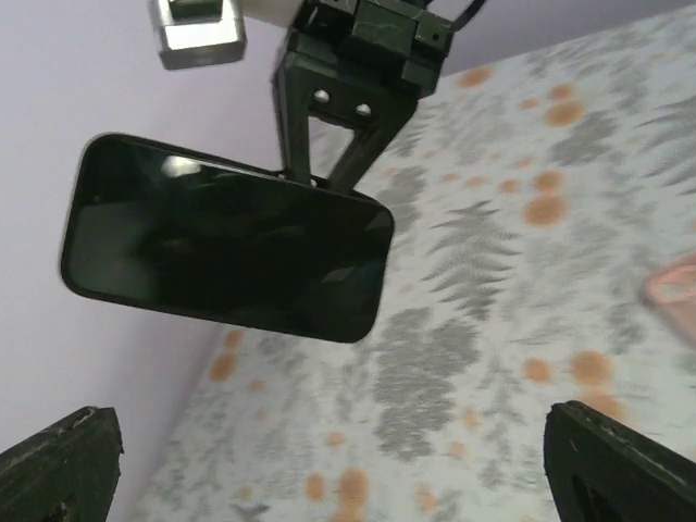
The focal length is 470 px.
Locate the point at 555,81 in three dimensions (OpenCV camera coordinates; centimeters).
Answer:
(25.7, -22.4, 59.9)

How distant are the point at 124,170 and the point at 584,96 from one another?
53.7 cm

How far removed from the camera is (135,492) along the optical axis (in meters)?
0.518

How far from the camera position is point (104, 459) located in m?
0.087

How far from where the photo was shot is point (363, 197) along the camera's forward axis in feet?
0.786

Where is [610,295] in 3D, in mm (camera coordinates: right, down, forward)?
(219, 29, 405)

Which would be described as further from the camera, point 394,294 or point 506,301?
point 394,294

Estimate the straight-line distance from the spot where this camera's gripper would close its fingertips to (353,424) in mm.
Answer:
372

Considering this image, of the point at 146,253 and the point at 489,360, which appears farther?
the point at 489,360

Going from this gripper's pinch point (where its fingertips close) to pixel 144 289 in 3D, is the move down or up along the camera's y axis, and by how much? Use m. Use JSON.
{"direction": "up", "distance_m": 0.021}

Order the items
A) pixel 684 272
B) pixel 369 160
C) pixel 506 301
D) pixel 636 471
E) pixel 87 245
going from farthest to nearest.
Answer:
pixel 506 301 → pixel 684 272 → pixel 369 160 → pixel 87 245 → pixel 636 471

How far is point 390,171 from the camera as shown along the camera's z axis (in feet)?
2.133

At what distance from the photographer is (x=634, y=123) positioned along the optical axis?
500 mm

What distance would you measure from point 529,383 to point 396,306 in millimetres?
158

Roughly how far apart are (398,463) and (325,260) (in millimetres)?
250

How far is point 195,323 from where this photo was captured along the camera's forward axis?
0.595m

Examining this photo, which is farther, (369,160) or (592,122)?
(592,122)

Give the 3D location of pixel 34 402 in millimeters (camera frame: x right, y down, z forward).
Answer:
(-299, 135, 428)

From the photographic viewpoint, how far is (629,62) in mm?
556

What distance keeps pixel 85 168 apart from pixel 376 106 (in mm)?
133

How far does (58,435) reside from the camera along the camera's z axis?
0.244 feet

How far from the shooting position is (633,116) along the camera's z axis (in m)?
0.506

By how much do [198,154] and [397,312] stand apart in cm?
33.1

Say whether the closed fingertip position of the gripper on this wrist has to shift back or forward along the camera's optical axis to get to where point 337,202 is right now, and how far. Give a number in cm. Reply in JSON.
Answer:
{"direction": "forward", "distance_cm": 13.5}

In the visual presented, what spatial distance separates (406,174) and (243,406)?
357 mm

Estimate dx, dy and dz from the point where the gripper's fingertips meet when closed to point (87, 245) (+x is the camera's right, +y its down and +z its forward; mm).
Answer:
(-111, -41, 106)

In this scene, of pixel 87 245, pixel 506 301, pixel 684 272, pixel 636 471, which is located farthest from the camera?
pixel 506 301
